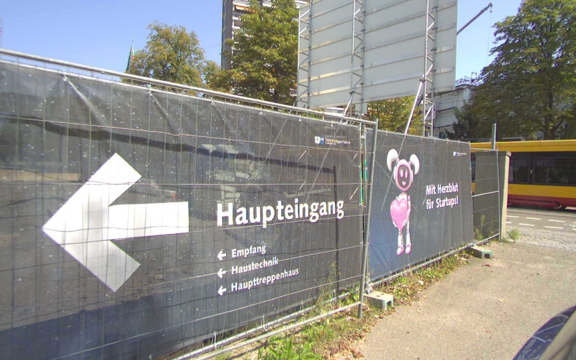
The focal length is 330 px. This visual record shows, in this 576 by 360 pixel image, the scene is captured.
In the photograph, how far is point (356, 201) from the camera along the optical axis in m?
3.70

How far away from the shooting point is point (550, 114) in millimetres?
22683

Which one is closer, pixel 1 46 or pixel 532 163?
pixel 1 46

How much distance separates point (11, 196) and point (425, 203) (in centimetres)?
478

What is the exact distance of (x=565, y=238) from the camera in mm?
8424

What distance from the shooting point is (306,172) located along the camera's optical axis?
3.18 metres

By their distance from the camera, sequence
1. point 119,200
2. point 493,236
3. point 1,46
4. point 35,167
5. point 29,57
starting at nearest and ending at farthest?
point 1,46 → point 29,57 → point 35,167 → point 119,200 → point 493,236

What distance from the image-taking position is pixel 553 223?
11.8 meters

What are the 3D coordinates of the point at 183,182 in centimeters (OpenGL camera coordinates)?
(-72, -2, -227)

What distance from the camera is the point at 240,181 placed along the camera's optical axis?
8.70ft

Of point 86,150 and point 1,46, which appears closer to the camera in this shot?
point 1,46

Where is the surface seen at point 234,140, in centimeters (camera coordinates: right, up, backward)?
(-43, 31, -261)

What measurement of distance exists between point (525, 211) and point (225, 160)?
1635 centimetres

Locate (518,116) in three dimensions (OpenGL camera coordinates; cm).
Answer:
(1489, 399, -2181)

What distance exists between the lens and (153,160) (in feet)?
7.17

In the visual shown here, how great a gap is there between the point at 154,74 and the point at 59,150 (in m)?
0.67

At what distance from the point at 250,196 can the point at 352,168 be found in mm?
1431

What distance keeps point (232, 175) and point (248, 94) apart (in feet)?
2.04

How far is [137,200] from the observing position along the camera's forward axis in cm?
210

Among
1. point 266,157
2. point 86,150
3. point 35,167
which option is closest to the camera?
point 35,167

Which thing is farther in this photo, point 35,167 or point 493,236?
point 493,236

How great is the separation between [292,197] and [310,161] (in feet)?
1.29

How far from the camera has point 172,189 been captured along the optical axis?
7.46ft
